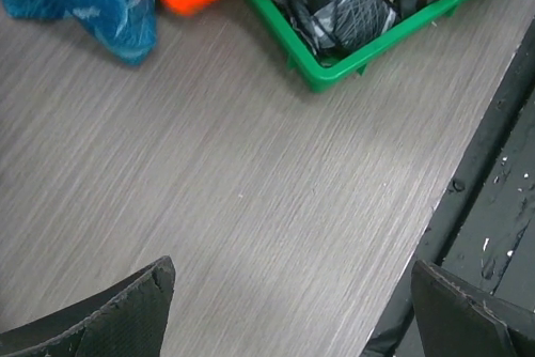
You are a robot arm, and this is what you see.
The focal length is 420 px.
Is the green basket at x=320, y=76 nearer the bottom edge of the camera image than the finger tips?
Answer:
no
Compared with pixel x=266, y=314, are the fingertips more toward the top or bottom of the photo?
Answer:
top
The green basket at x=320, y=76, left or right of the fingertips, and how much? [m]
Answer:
right by 0.02 metres
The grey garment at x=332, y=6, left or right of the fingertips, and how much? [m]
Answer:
right by 0.03 metres
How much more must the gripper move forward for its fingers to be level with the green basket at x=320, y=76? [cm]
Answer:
approximately 25 centimetres
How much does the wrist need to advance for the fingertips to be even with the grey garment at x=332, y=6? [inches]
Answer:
approximately 12 inches
